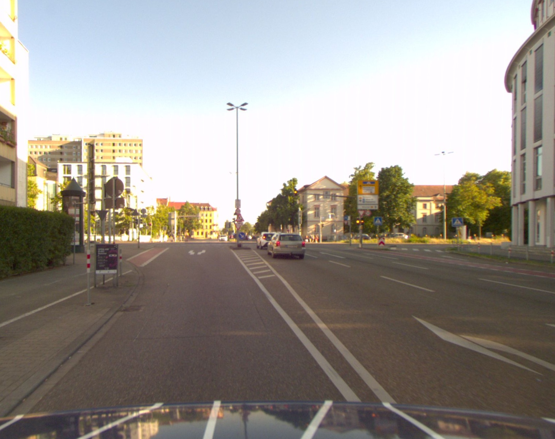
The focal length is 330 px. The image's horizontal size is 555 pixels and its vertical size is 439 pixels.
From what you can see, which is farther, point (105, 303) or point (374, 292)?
point (374, 292)

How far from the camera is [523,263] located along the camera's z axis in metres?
20.7

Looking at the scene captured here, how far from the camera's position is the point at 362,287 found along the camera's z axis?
968cm

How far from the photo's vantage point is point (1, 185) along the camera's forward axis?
62.7ft

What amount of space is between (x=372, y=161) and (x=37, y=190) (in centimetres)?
7423

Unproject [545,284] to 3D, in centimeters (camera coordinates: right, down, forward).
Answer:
(796, 206, 1178)

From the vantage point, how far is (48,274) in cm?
1123

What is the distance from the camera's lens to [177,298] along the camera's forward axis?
26.6 feet

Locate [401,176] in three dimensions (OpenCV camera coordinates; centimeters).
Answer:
(2513, -896, 7730)

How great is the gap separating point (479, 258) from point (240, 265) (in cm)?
1679

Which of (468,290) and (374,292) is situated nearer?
(374,292)

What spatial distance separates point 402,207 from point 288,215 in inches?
942

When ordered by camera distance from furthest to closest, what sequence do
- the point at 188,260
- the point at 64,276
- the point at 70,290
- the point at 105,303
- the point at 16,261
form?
1. the point at 188,260
2. the point at 64,276
3. the point at 16,261
4. the point at 70,290
5. the point at 105,303

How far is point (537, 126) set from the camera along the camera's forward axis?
28823 mm

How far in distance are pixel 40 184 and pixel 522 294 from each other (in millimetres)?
82120

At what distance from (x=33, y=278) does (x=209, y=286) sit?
21.1 ft

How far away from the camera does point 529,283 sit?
11933 millimetres

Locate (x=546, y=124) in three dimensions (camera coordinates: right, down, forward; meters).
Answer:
(18.22, -6.51, 27.57)

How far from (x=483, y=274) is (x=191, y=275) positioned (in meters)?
11.1

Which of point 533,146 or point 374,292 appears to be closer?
point 374,292

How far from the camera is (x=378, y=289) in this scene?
959 cm

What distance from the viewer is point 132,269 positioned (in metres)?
14.0

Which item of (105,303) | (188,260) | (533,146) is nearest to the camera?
(105,303)
